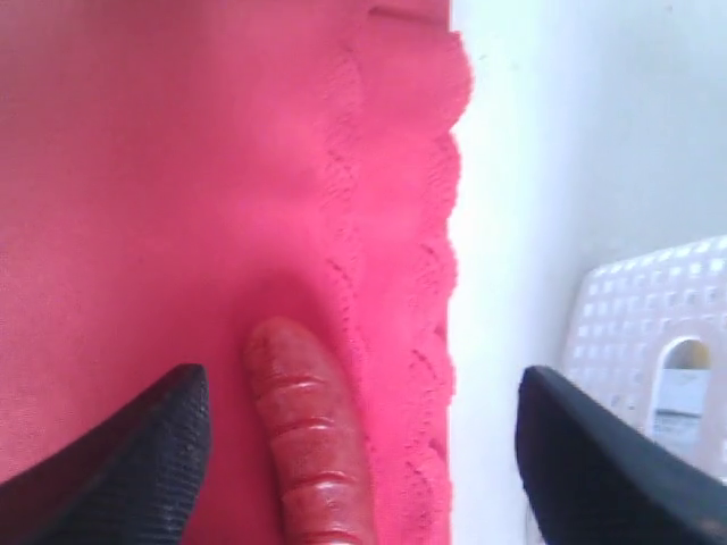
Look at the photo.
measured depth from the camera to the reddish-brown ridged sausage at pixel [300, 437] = 163 mm
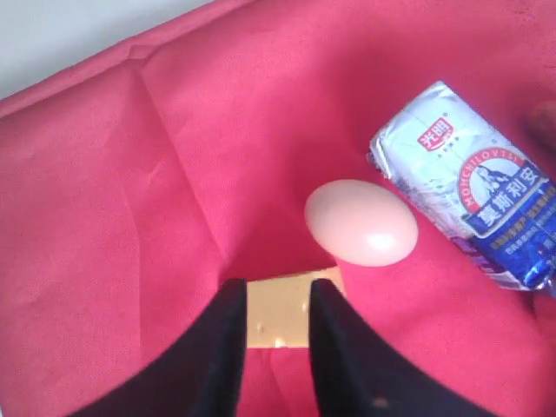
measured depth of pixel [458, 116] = 209 mm
